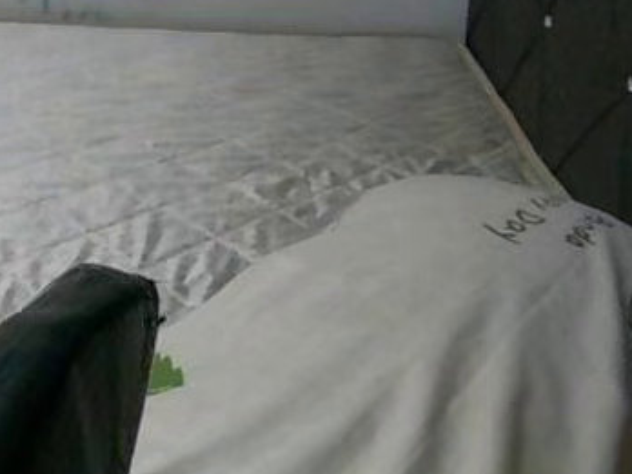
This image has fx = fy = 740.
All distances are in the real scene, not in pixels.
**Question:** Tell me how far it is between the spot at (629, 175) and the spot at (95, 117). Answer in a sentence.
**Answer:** The Euclidean distance from the spot at (629, 175) to the spot at (95, 117) measures 710 mm.

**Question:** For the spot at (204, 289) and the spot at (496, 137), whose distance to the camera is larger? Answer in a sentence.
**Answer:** Of the spot at (204, 289) and the spot at (496, 137), the more remote from the camera is the spot at (496, 137).

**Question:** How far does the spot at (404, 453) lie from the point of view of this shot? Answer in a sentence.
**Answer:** The distance from the camera to the spot at (404, 453) is 359 mm.

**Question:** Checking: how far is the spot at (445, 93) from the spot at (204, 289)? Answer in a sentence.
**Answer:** The distance from the spot at (445, 93) to the spot at (204, 289) is 619 mm.

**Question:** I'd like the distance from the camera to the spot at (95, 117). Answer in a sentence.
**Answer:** The camera is separated from the spot at (95, 117) by 1061 mm.

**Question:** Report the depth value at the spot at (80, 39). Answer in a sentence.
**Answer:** Seen from the camera, the spot at (80, 39) lies at a depth of 1329 mm.

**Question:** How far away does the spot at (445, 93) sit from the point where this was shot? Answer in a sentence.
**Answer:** The spot at (445, 93) sits 1186 mm from the camera.

